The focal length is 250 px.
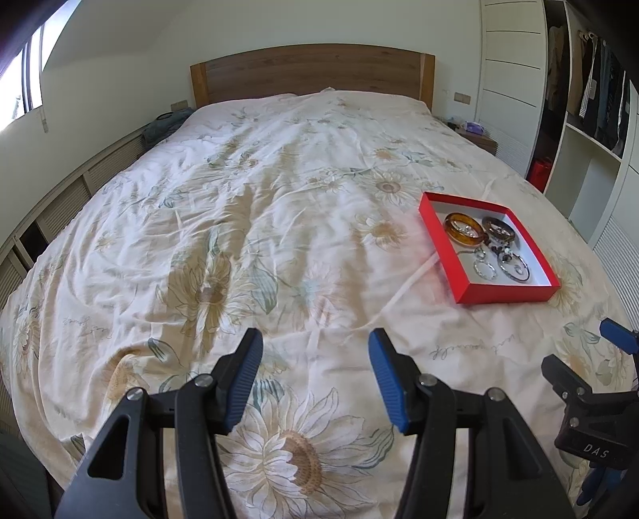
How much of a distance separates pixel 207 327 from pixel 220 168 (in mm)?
475

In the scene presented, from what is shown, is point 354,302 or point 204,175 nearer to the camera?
point 354,302

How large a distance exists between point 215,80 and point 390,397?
2.133 meters

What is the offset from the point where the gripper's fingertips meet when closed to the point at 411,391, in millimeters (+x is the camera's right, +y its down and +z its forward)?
(31, 5, -62)

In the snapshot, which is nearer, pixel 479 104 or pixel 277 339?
pixel 277 339

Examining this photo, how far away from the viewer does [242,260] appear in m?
0.342

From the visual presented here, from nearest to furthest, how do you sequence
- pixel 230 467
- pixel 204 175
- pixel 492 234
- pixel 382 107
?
pixel 230 467
pixel 492 234
pixel 204 175
pixel 382 107

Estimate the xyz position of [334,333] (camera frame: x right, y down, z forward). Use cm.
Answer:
(1.9, 6.6, 24.7)

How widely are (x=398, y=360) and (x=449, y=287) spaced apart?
25.3 centimetres

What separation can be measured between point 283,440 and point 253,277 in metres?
0.207

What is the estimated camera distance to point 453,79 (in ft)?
4.359

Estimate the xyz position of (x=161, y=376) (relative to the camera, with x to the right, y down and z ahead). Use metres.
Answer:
(-0.155, 0.108, 0.193)

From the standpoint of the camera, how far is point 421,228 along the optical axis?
1.231 feet

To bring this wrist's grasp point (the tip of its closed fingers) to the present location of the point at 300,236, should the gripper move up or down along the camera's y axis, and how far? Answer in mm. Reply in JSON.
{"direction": "up", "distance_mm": 83}

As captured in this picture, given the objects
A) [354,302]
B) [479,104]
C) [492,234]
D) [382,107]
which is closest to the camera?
[354,302]

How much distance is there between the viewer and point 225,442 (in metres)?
0.166

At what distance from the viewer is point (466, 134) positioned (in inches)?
54.16

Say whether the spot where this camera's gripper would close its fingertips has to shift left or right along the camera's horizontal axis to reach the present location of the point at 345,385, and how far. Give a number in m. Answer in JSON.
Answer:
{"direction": "right", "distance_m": 0.025}

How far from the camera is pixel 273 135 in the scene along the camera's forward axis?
0.783 meters

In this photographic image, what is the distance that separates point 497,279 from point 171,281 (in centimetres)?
45.5

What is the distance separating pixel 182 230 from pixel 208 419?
1.289 ft

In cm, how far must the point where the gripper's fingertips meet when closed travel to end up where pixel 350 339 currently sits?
12.1

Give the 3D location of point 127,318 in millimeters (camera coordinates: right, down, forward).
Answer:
(-237, 63, 238)

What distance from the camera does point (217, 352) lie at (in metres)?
0.239

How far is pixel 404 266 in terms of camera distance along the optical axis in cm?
32.0

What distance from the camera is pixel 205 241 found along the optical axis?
0.347 metres

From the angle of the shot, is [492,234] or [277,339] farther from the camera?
[492,234]
